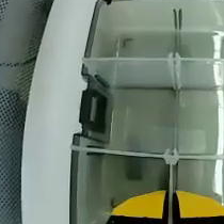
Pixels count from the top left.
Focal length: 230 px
[INFO] depth of the spot at x=208, y=128 (cm): 15.2
[INFO] larger camera distance the spot at x=56, y=10 or the spot at x=163, y=204: spot at x=56, y=10
[INFO] estimated depth of the spot at x=205, y=110 (cm): 15.6
[INFO] camera depth of the spot at x=34, y=223 (cm): 18.0
[INFO] the spot at x=103, y=155 range from camera (cm): 17.1
[INFO] distance from camera to the spot at x=178, y=38 (cm): 17.2
